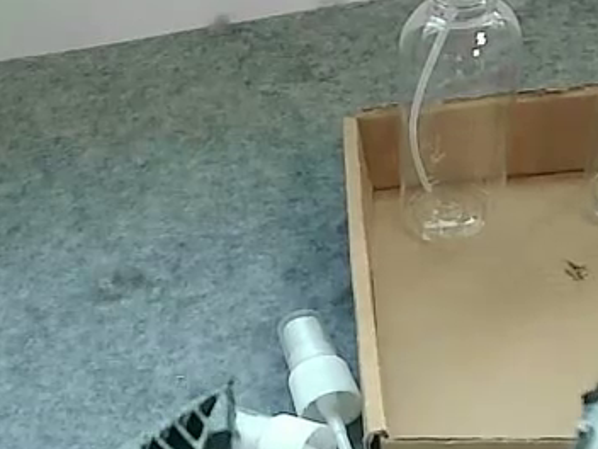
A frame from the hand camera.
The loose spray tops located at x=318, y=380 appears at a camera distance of 25.4 centimetres.
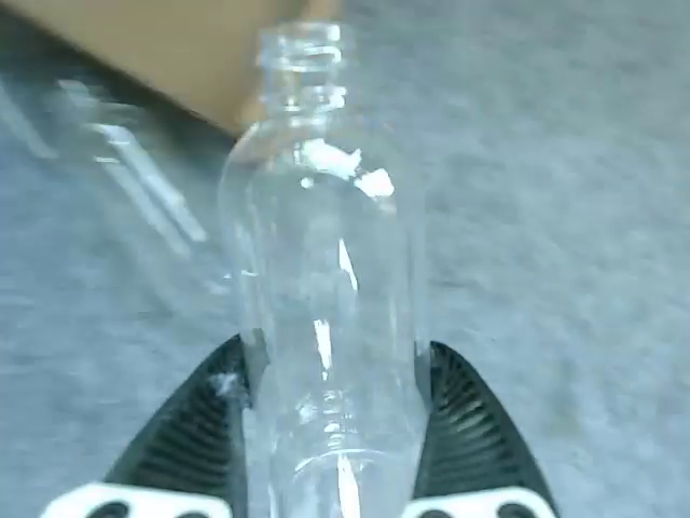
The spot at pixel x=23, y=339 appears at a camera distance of 22.6 centimetres.
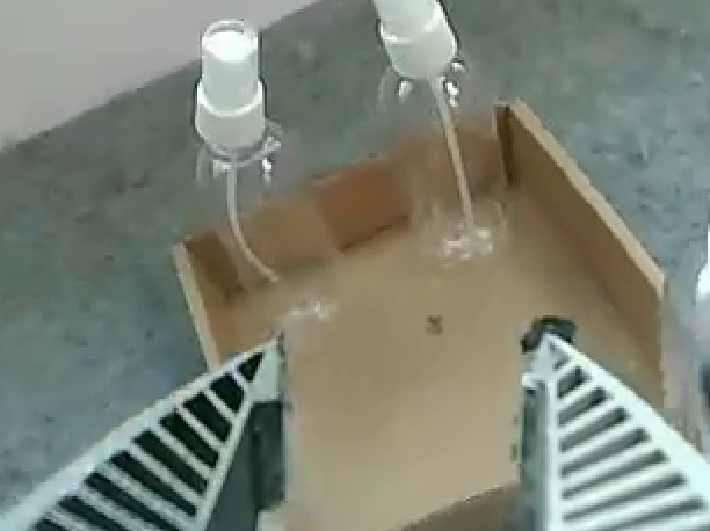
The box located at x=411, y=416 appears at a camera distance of 38.5 centimetres.
